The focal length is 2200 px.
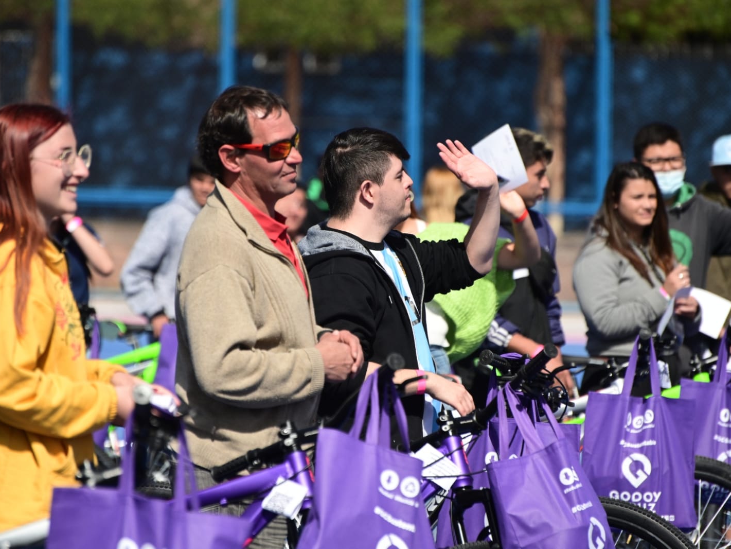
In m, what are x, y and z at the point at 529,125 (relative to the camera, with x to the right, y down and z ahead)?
(2.76, -2.51, 37.01)

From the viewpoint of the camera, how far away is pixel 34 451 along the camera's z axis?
17.1 ft

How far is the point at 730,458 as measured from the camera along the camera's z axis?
905 cm

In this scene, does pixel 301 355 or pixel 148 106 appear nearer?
pixel 301 355

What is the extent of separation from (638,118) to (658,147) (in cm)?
1835

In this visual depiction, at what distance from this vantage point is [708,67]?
30666mm

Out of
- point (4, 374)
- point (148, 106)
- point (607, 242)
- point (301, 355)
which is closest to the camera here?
point (4, 374)

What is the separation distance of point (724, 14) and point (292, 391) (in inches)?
1140

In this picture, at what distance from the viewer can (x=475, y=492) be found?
6.54 m

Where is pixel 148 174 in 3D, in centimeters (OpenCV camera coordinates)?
(-326, -150, 3305)

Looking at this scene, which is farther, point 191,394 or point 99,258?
point 99,258

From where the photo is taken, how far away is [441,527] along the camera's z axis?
6.77 m

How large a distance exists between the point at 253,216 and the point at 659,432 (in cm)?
247

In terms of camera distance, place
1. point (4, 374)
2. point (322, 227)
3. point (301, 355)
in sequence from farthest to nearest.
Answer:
point (322, 227), point (301, 355), point (4, 374)

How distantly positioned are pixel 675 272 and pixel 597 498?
398 cm

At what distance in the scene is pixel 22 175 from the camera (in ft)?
17.4

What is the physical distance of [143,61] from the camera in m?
33.2

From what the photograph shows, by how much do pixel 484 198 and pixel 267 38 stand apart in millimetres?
26435

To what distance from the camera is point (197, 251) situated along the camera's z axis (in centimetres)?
588

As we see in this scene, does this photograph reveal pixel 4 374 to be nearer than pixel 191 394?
Yes

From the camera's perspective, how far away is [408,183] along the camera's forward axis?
24.1ft

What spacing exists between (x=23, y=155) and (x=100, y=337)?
6.49m

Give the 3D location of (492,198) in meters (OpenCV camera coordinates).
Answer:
(0.44, -0.26, 7.58)
